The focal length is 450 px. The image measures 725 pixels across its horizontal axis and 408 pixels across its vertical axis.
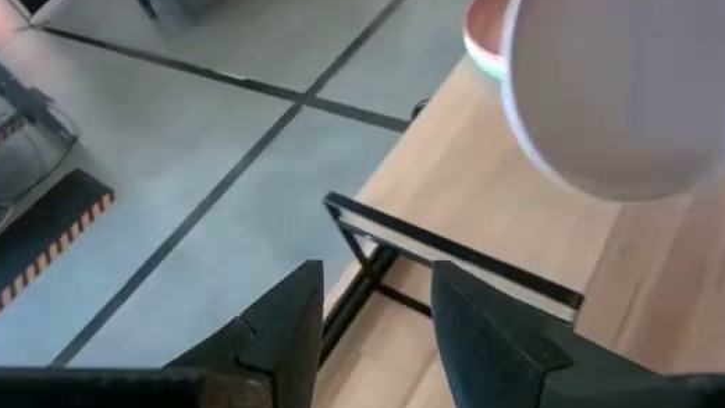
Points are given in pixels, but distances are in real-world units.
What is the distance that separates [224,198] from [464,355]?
203.4 cm

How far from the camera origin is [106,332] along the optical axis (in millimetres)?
1712

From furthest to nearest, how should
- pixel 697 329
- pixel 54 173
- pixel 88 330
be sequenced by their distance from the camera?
pixel 54 173
pixel 88 330
pixel 697 329

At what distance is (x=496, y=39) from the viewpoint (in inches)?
18.55

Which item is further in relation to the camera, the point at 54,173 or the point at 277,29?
the point at 277,29

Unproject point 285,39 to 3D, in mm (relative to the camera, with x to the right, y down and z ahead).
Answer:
(-483, -1029, 2798)

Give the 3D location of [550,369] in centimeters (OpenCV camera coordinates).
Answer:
(2.5, 2.2, 6.1)

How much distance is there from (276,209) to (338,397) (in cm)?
148.3

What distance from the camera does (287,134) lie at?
219.6 centimetres

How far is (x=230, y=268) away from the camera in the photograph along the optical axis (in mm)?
1749

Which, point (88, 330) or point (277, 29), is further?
point (277, 29)

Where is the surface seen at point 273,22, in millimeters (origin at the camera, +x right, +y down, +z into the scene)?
(-597, -1207, 2970)

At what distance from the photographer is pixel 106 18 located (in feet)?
12.749

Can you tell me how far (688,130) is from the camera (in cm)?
30.8

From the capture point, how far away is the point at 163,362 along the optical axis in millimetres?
1557

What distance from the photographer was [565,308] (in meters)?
0.279

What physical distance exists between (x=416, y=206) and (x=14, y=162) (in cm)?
320.7

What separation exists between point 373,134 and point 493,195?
1689mm

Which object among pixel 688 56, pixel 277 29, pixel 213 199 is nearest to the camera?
pixel 688 56

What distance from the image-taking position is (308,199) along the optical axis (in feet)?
6.149

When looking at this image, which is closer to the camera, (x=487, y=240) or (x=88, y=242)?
(x=487, y=240)

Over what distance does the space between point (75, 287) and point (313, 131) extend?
1272 millimetres

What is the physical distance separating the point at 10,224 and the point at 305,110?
1716 mm
